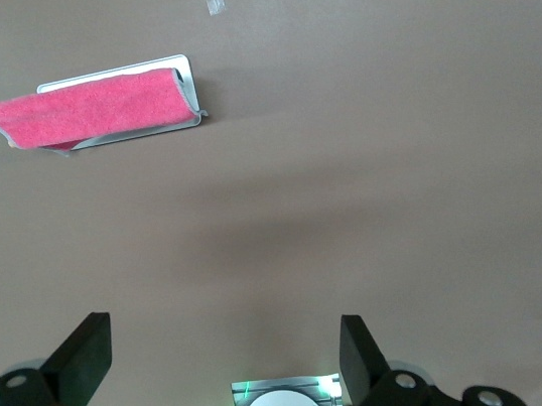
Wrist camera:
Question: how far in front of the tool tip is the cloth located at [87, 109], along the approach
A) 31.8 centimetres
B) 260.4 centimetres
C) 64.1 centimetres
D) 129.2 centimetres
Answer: A

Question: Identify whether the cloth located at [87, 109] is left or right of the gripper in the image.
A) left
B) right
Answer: A

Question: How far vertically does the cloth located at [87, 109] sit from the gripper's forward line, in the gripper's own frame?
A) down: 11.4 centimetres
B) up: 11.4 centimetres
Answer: B

